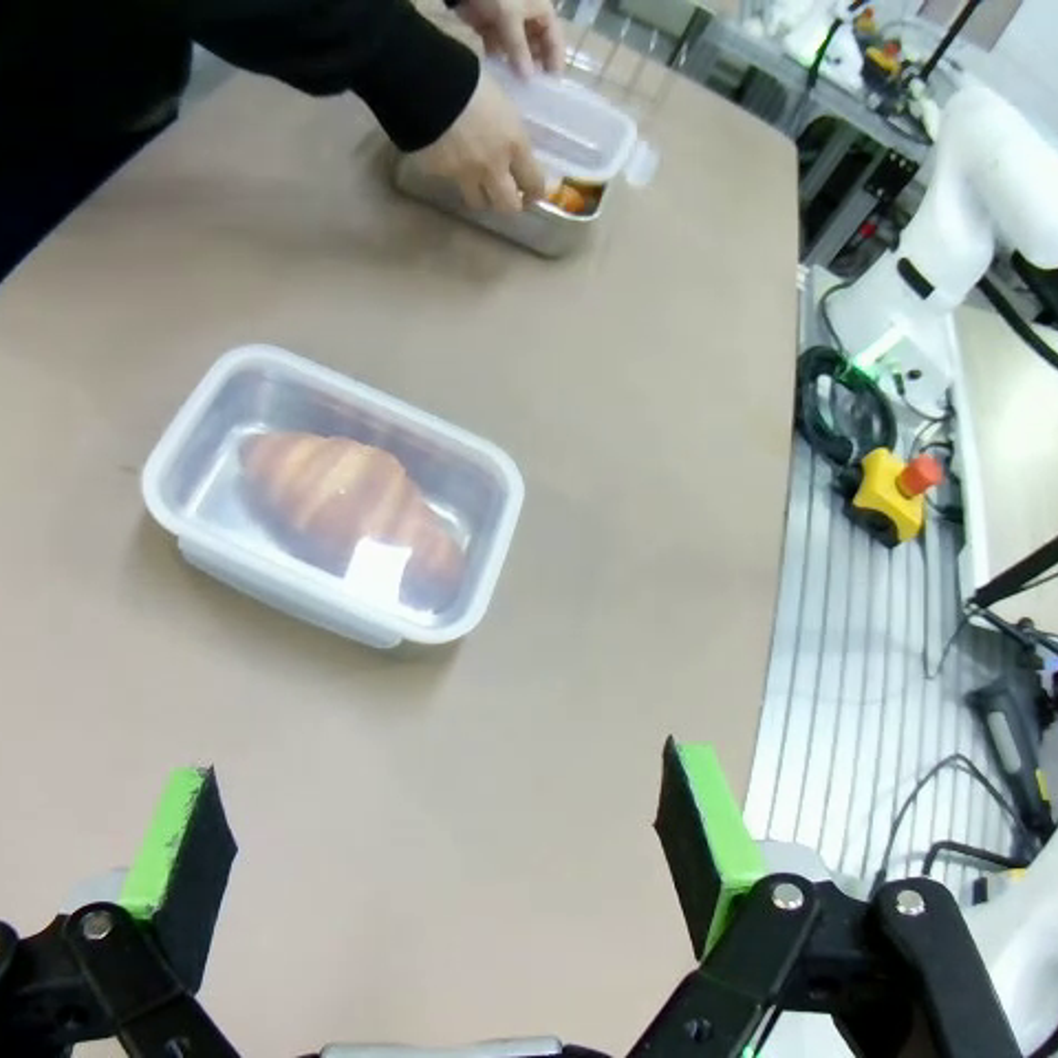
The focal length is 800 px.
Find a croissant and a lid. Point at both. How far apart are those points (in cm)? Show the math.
Croissant: at (329, 494), depth ~ 43.9 cm
Lid: at (580, 133), depth ~ 62.7 cm
Offset in the image plane ~ 38.0 cm
Depth offset = 62.7 - 43.9 = 18.8 cm
Straight-line distance = sqrt(offset in the image plane**2 + depth offset**2) = sqrt(38.0**2 + 18.8**2) = 42.4 cm
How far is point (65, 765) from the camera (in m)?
0.371
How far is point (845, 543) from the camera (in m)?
0.783
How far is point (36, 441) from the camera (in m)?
0.449
